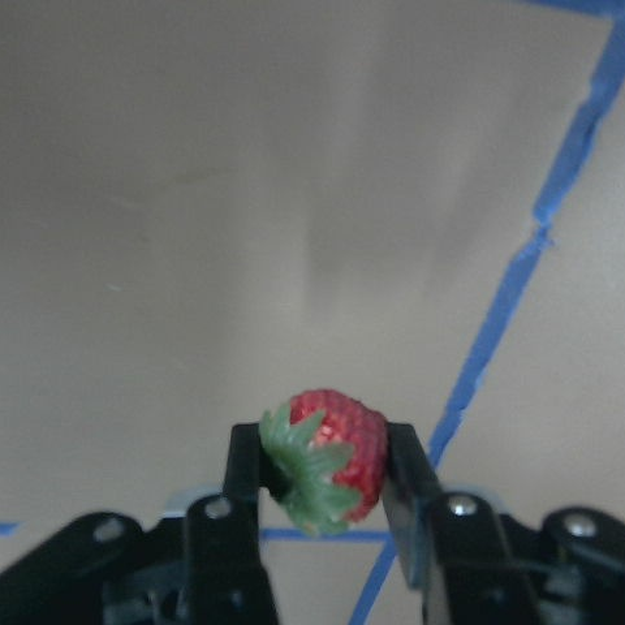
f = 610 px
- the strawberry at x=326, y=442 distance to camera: 5.2 in
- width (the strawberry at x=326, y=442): 1.0 in
